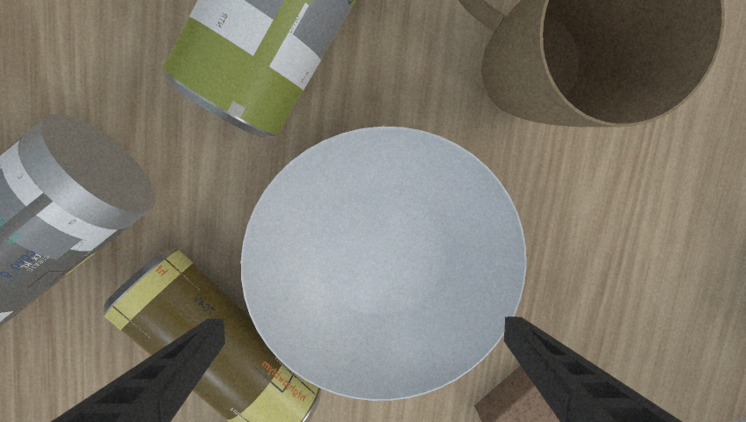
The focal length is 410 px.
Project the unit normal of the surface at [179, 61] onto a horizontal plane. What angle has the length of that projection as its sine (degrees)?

36°

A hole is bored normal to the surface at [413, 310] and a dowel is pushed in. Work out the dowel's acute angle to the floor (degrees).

58°

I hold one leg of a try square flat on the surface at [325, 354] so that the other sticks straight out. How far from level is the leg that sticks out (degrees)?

42°

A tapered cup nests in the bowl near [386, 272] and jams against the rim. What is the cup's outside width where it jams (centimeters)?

16.1 centimetres

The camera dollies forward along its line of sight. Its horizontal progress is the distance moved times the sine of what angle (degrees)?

11°

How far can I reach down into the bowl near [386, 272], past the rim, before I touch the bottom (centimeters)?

4.0 centimetres

